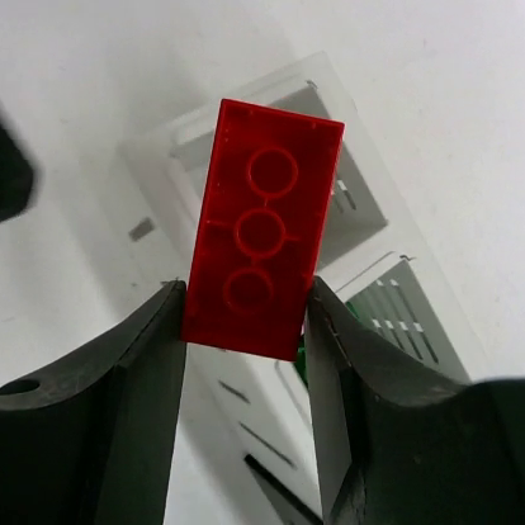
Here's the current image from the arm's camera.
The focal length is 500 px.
Question: To grasp the red brick at (261, 226), what opening width is needed, in centimetres?
Answer: around 3.1 centimetres

Question: Estimate the physical length of the red brick at (261, 226) from the picture. (in centimetres)
Answer: around 6.1 centimetres

